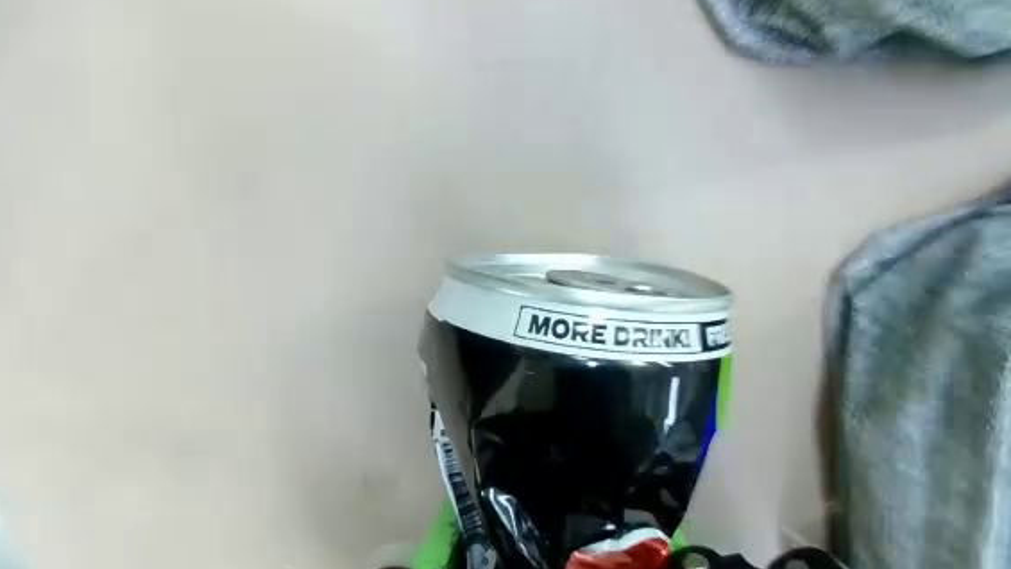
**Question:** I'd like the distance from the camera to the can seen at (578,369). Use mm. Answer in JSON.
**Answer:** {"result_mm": 104}

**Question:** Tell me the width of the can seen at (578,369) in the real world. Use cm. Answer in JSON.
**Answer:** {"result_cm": 5.2}

